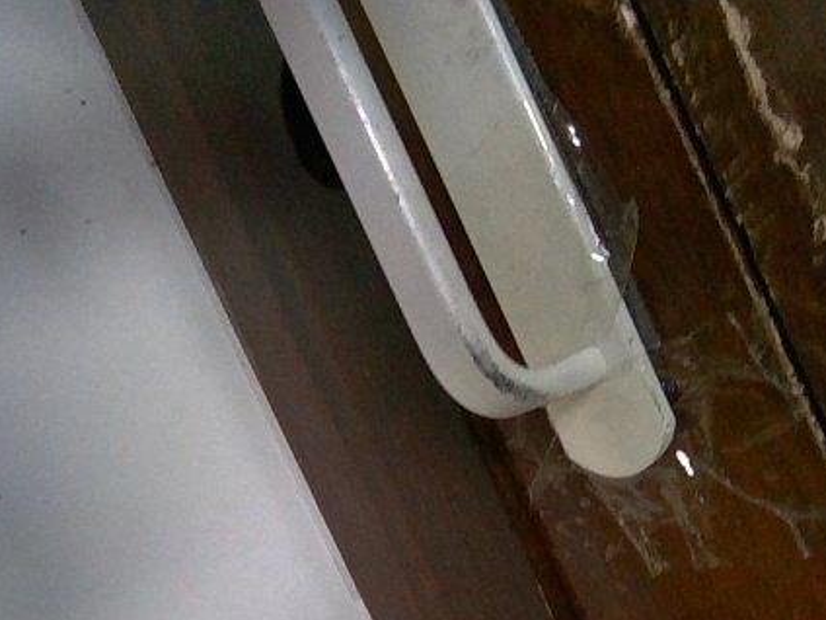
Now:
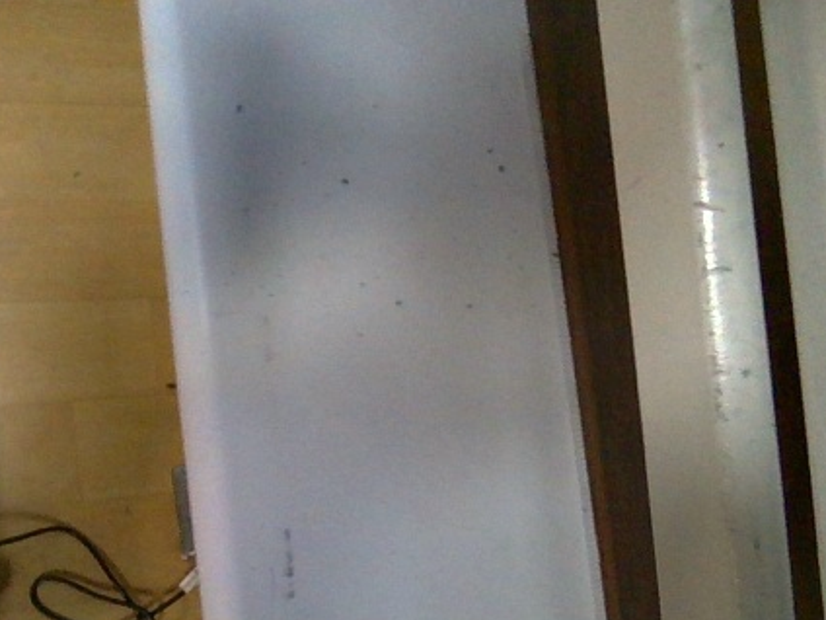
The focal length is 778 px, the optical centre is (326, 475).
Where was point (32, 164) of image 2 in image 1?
out of view
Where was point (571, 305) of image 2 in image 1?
[175, 198]
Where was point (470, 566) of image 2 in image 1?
[156, 433]
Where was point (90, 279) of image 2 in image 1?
out of view
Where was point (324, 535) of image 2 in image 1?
[13, 438]
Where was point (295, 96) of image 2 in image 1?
out of view
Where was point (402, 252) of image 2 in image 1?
[12, 187]
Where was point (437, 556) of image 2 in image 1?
[123, 432]
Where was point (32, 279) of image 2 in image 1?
out of view
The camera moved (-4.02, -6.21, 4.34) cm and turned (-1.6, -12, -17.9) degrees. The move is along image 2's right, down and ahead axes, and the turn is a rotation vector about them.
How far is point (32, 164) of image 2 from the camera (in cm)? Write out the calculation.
Match in image 1: out of view, so can't triangulate
Estimated depth ≈ 94.0 cm
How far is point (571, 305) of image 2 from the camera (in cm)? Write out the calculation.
Match in image 1: (175, 198)
Lens distortion: small
Corrected for the turn = (175, 198) rotated by (1.6, 12, 17.9) degrees = (432, 168)
Parallax in x = 432 - 571 = -139 px
Pixels from centre = 432 - 326 = 106 px
Depth = (focal length · move right - pixels from centre · move ahead) / parallax = (778 · (-4.02) - 106 · 4.34) / (-139) = (-3127.56 - 460.04) / (-139) = -3587.6 / (-139) = 25.8 cm
